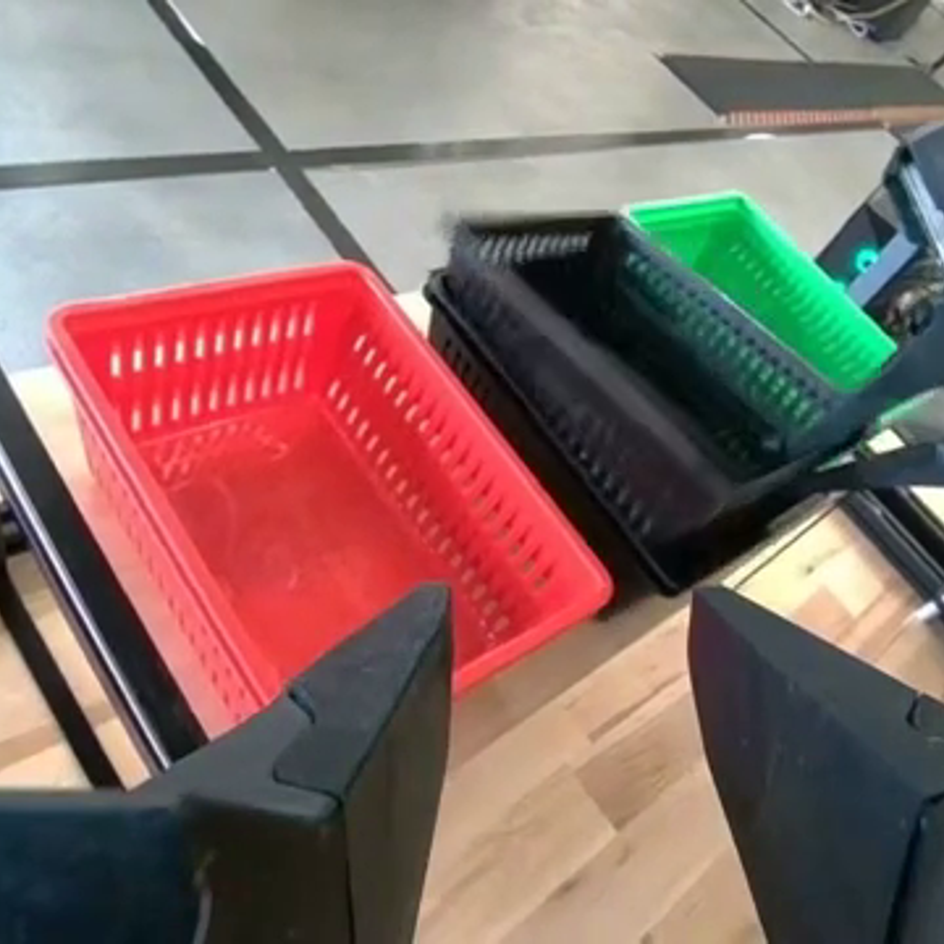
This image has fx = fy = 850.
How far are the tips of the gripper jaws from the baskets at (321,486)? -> about 8.9 in
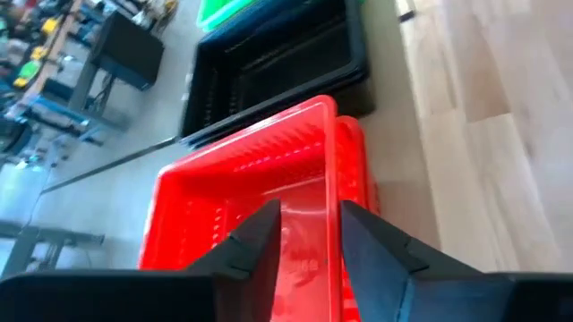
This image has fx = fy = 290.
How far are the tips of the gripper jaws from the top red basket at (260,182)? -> about 4.0 in
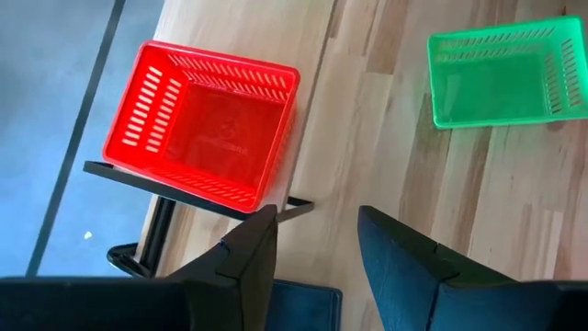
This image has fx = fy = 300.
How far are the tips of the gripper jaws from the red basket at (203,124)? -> about 8.9 in
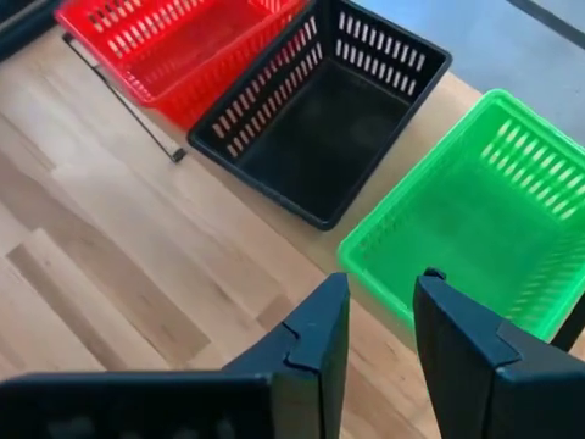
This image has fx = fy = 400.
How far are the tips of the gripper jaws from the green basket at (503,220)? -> about 8.3 in
